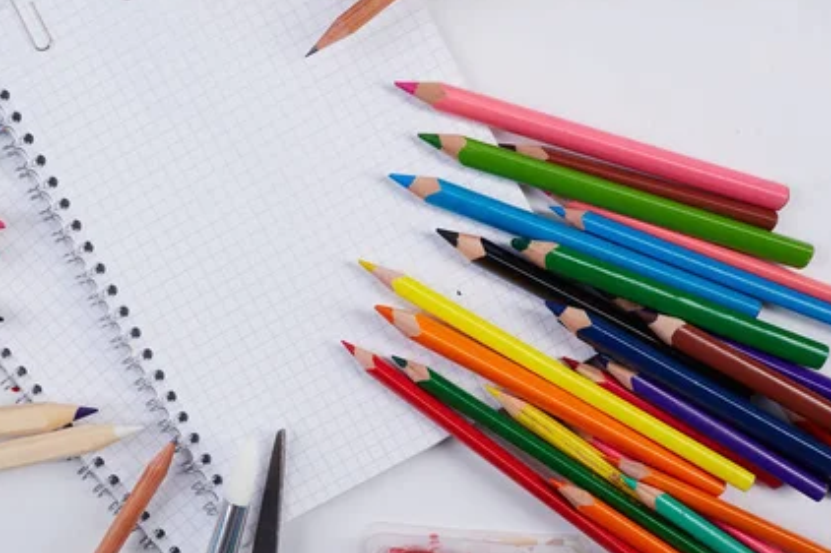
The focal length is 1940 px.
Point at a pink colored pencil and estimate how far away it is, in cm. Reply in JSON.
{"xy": [601, 142], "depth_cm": 72.9}
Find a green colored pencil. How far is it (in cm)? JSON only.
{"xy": [625, 201], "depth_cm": 72.7}
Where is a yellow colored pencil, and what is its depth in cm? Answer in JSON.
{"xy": [558, 374], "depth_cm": 72.8}
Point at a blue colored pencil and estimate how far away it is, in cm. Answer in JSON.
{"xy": [568, 237], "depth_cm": 72.6}
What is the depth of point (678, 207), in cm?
72.7
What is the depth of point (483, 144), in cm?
73.0
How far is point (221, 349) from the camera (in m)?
0.746
